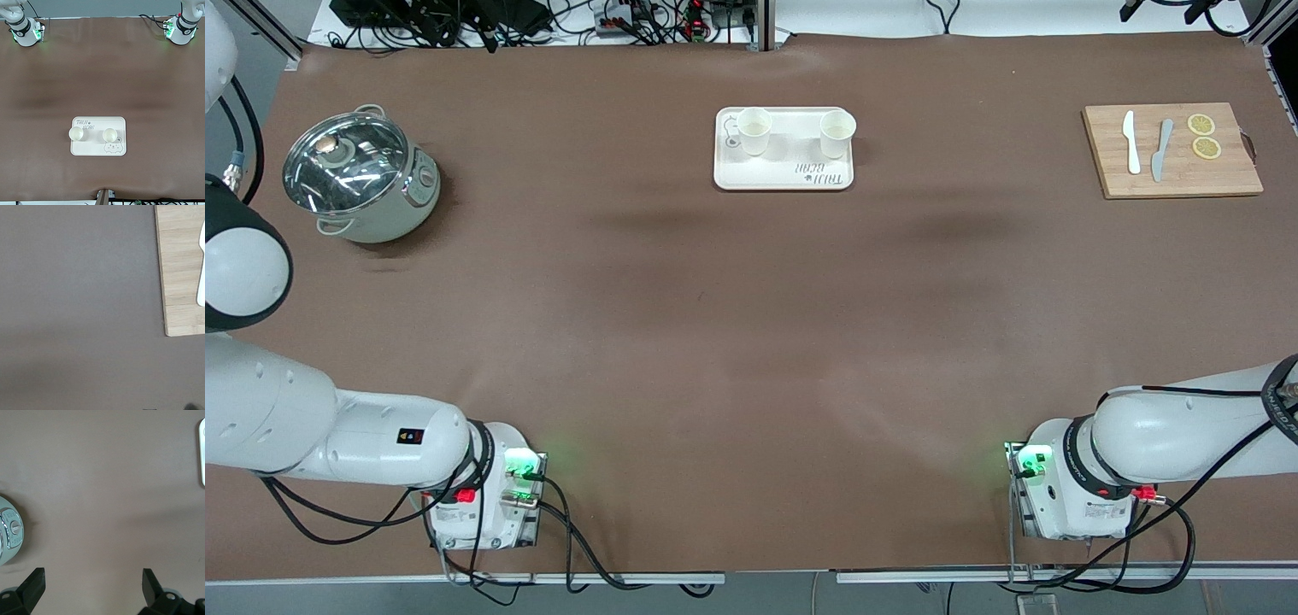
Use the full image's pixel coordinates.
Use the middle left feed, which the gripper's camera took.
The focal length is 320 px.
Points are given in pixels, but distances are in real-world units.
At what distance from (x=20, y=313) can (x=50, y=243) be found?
0.139m

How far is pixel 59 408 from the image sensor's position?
58.1cm

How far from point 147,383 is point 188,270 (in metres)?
0.214

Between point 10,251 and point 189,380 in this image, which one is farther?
point 189,380

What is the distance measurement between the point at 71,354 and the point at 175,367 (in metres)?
0.188

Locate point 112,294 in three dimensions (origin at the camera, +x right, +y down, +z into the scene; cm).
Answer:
(1.7, -2.3, 57.7)

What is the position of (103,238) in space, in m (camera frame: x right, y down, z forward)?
(0.000, -0.124, 0.570)

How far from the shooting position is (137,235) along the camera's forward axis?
1.883 feet

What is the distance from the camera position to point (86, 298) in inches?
22.58

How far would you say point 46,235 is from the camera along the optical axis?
561 mm

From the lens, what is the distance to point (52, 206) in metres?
0.559

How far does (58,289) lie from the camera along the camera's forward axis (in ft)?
1.866

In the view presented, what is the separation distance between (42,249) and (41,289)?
74mm

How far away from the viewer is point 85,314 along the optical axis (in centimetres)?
57.5

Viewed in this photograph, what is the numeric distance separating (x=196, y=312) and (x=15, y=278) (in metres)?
0.327

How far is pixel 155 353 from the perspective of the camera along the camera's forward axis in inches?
23.18

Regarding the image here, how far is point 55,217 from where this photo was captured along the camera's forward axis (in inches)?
22.08

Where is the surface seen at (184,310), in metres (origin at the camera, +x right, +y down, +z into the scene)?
(0.141, 0.005, 0.573)

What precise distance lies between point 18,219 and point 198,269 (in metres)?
0.331
